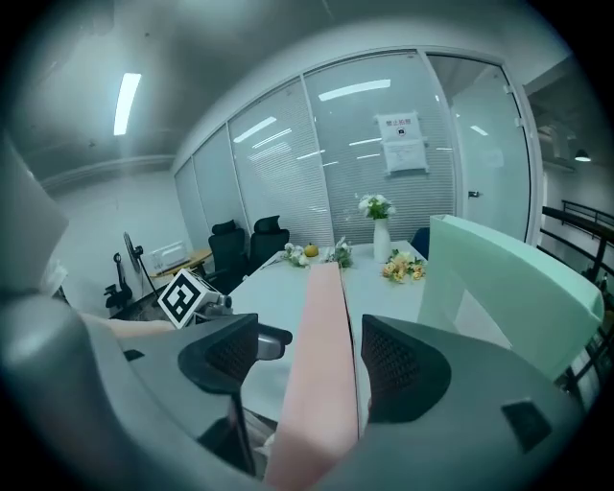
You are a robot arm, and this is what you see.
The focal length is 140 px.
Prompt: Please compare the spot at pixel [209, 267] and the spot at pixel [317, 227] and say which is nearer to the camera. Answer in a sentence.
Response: The spot at pixel [209, 267] and the spot at pixel [317, 227] differ in depth, and the closer of them is the spot at pixel [317, 227].

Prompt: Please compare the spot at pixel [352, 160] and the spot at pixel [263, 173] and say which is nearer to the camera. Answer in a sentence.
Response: The spot at pixel [352, 160] and the spot at pixel [263, 173] differ in depth, and the closer of them is the spot at pixel [352, 160].

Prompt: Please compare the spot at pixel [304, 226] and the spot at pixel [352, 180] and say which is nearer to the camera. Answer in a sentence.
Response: The spot at pixel [304, 226] and the spot at pixel [352, 180] differ in depth, and the closer of them is the spot at pixel [352, 180].

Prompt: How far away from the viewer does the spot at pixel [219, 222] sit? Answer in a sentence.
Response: Relative to the camera, the spot at pixel [219, 222] sits at a depth of 7.0 feet.

